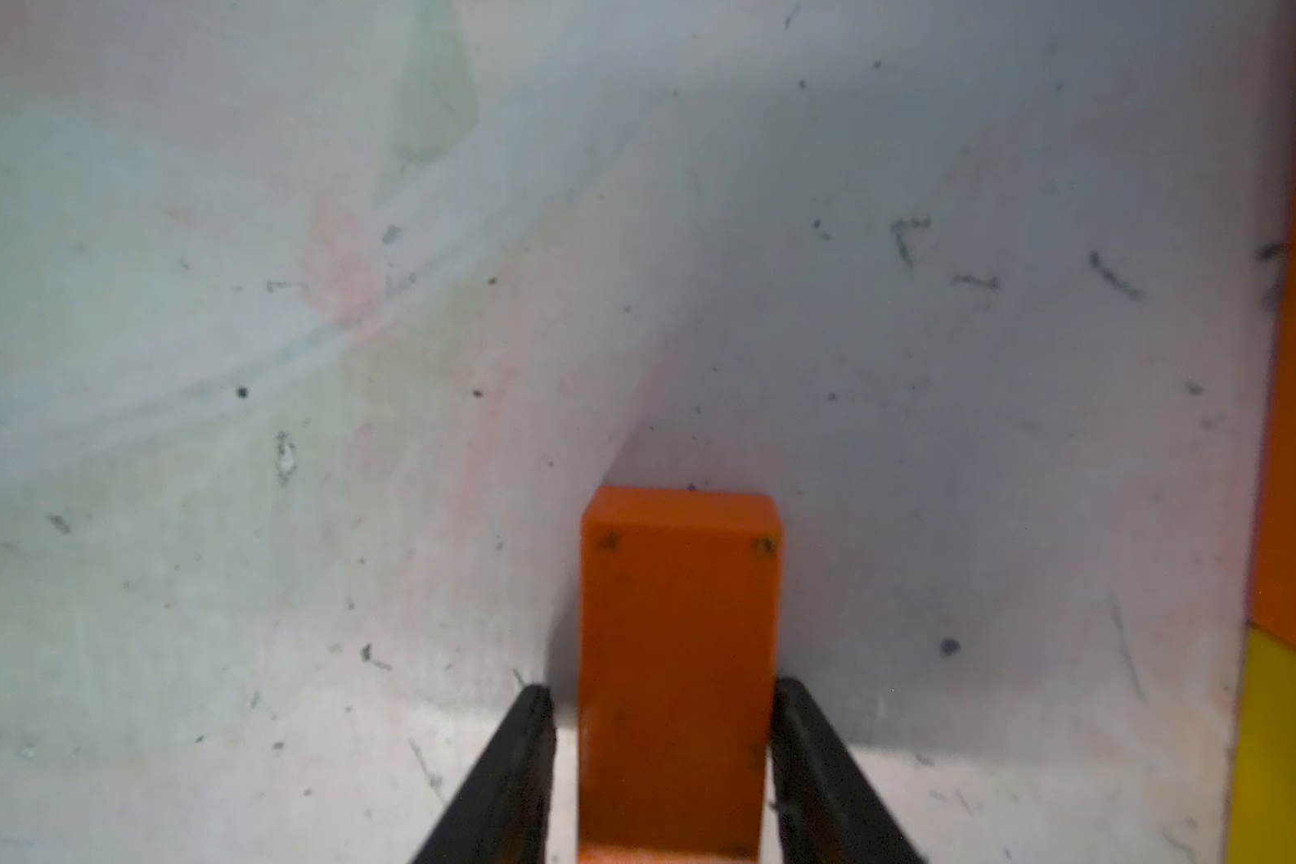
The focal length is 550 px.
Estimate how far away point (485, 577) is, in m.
0.099
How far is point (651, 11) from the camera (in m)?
0.083
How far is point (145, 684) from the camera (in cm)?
10.9
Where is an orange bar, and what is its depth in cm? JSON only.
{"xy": [679, 586], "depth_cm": 8.0}
